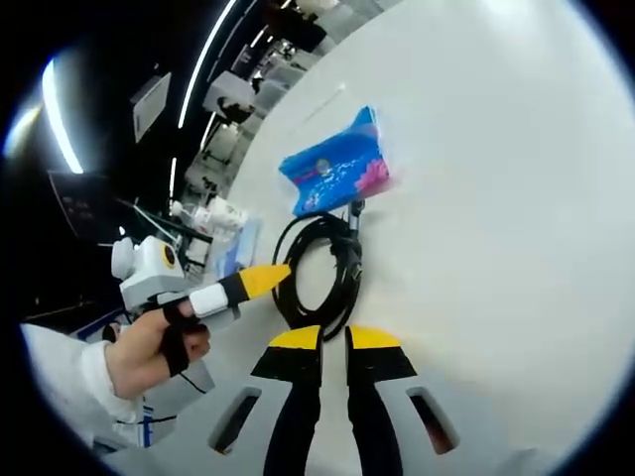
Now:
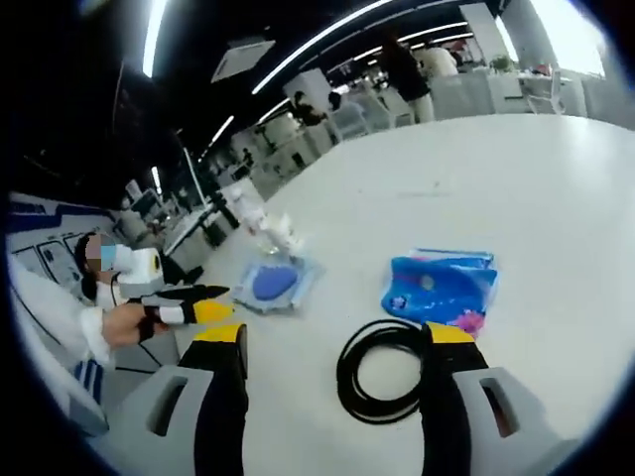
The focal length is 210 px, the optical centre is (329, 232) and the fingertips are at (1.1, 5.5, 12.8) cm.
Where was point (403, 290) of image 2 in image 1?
[308, 189]
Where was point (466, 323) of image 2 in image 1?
[371, 177]
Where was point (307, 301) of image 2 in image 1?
[255, 256]
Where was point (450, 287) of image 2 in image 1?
[344, 155]
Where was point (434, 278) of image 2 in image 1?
[327, 158]
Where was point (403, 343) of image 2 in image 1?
[324, 235]
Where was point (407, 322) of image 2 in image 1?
[318, 214]
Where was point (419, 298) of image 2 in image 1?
[323, 186]
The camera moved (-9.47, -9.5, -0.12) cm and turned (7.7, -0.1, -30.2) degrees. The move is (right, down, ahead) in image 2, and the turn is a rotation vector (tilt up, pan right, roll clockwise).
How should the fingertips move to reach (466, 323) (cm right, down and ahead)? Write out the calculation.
Same point in image 1: (371, 177)
Lens distortion: too large to triangulate
Depth: about 16.7 cm
Right of the camera: about 14.2 cm
Down from the camera: about 9.4 cm
Offset = (right, down, depth) - fingertips = (14.2, 9.4, 16.7) - (1.1, 5.5, 12.8) = (13.1, 3.9, 3.9) cm
Between the fingers? no
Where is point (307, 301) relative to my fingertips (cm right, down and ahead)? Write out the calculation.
Same point in image 1: (255, 256)
Lens distortion: small
Without the rotation = (255, 256) rotated by (-7.7, 0.1, 30.2) degrees = (245, 242)
Shift in x = 245 - 307 = -62 px
Pixels from centre = 245 - 329 = -84 px
Depth = (focal length * move right - pixels from centre * move ahead) / shift = (210 * (-9.47) - (-84) * (-0.12)) / (-62) = (-1988.7 - 10.08) / (-62) = -1998.78 / (-62) = 32.2 cm
Right of the camera: about -3.5 cm
Down from the camera: about 11.2 cm
Offset = (right, down, depth) - fingertips = (-3.5, 11.2, 32.2) - (1.1, 5.5, 12.8) = (-4.6, 5.7, 19.4) cm
Between the fingers? no
